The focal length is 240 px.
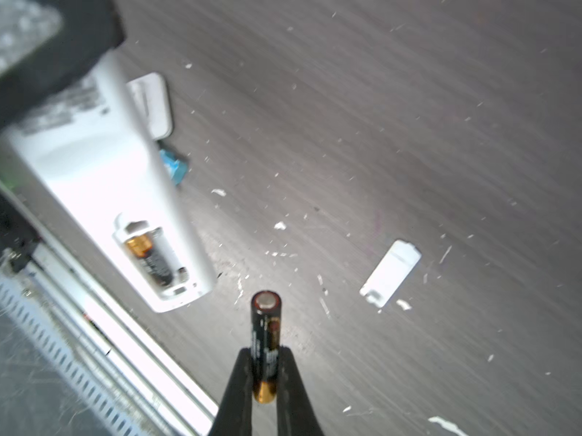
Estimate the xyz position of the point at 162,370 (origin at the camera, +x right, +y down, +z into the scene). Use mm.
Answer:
(-153, 169, 272)

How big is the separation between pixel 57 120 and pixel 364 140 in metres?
0.23

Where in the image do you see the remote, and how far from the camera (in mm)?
[97,162], 96 mm

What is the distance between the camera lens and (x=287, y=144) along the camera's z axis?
25.1 centimetres

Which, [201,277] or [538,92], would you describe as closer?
[201,277]

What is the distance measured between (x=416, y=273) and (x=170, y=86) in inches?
12.41

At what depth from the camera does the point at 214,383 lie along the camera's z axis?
266 mm

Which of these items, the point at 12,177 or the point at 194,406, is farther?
the point at 12,177

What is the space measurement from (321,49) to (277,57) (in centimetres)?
4.3

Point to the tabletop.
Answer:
(422, 132)

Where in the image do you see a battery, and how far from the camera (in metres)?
(266,328), 0.077 metres

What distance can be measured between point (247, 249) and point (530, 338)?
10.32 inches

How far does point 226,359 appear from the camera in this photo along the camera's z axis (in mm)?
264

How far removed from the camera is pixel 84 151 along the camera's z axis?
9.2 centimetres

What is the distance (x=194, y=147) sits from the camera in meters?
0.26

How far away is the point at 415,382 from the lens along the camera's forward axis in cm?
24.4

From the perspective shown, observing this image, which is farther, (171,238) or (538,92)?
(538,92)

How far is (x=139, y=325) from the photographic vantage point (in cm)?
27.5

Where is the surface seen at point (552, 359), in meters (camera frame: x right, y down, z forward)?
(0.220, 0.113, 0.233)

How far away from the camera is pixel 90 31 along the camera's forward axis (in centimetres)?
7.2
